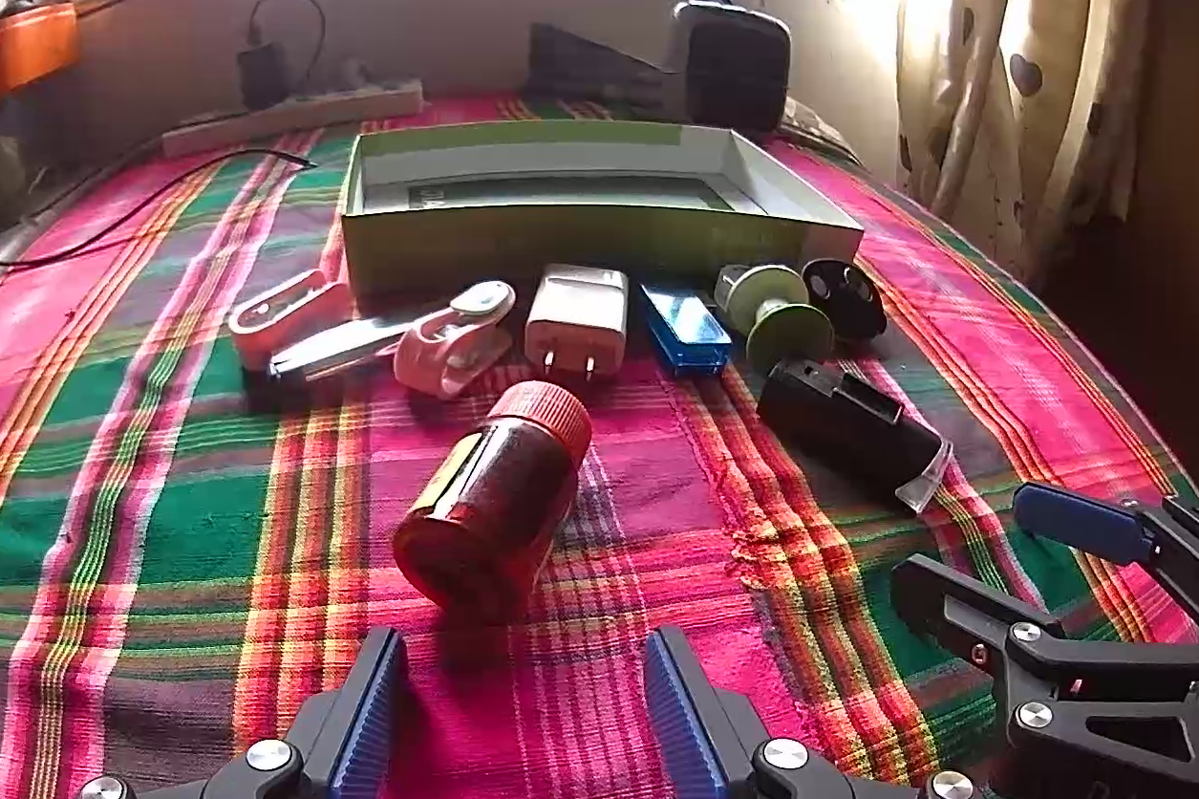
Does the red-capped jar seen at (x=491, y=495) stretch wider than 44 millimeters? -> no
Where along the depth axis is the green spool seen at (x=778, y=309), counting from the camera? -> about 18.0 centimeters
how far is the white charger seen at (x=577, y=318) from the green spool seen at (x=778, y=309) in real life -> about 6.9 centimeters
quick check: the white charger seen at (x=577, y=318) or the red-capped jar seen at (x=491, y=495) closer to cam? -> the red-capped jar
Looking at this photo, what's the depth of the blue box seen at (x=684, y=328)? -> about 19.4 centimeters
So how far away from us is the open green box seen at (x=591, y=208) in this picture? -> about 21.3 centimeters
